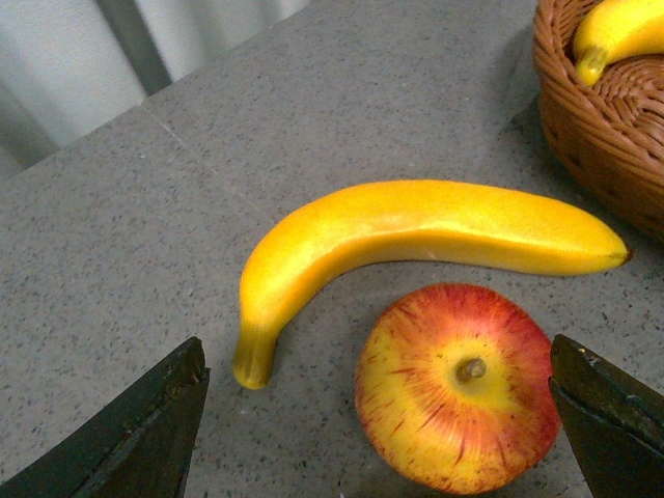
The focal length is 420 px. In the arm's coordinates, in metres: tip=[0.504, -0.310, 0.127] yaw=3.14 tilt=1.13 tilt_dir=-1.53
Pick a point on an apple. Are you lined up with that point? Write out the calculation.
Apple: at (457, 389)
Spot straight below the gripper: (372, 376)
Gap right in the picture ≈ 0.025 m
Gap up in the picture ≈ -0.005 m
Picture right, in the arm's axes = (cos(yaw), sin(yaw)) = (cos(3.14), sin(3.14)) = (-1.000, 0.002)
Picture up, in the arm's axes = (-sin(yaw), cos(yaw)) = (-0.002, -1.000)
Move = gap right × picture right + gap up × picture up = 0.025 × (-1.000, 0.002) + (-0.005) × (-0.002, -1.000) = (-0.025, 0.005) m
Goal = tip + move = (0.504, -0.310) + (-0.025, 0.005) = (0.479, -0.305) m
Length of the move = √((-0.025)² + 0.005²) = 0.025 m
Lined up (within 0.02 m)? 0.025 ≥ 0.02, so no
